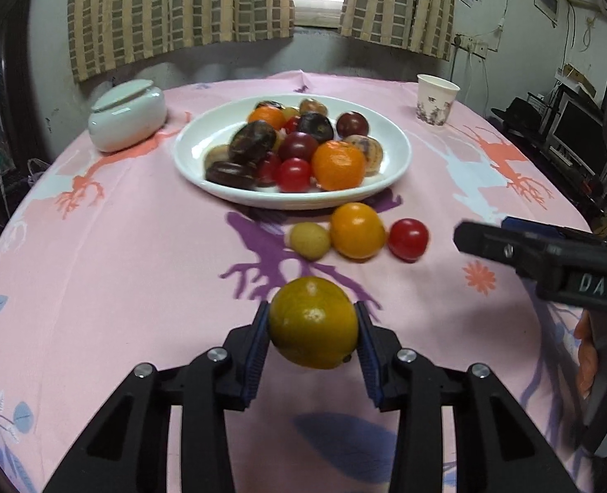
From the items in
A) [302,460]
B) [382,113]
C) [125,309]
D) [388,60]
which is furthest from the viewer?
[388,60]

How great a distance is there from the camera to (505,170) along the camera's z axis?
0.28m

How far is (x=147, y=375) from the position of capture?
6.2 centimetres

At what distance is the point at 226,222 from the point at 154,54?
38.29 inches

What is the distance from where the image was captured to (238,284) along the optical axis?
0.541 feet

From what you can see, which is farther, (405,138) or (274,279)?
(405,138)

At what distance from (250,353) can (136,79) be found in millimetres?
1158

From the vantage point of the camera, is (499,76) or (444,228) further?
(499,76)

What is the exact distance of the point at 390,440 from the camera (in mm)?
102

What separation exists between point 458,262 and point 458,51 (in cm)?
119.6

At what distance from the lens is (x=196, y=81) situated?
783 millimetres

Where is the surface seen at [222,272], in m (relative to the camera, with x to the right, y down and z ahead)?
(-0.056, 0.018, 0.170)

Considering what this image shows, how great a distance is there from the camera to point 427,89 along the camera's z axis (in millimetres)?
305

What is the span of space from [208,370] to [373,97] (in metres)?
0.50

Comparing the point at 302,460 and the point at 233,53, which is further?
the point at 233,53

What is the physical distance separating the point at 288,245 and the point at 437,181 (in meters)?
0.19

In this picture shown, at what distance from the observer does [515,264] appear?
9.0 cm

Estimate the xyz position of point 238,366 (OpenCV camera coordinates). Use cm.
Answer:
(-2.1, 3.9, 7.5)

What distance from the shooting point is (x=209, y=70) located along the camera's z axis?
0.76m

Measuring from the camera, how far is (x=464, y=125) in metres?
0.38

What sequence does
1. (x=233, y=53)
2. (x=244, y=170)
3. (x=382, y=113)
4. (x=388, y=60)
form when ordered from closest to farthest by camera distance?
(x=244, y=170)
(x=382, y=113)
(x=233, y=53)
(x=388, y=60)

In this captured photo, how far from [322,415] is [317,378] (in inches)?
0.87

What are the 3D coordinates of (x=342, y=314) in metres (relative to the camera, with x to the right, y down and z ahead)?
(0.015, 0.027, 0.097)
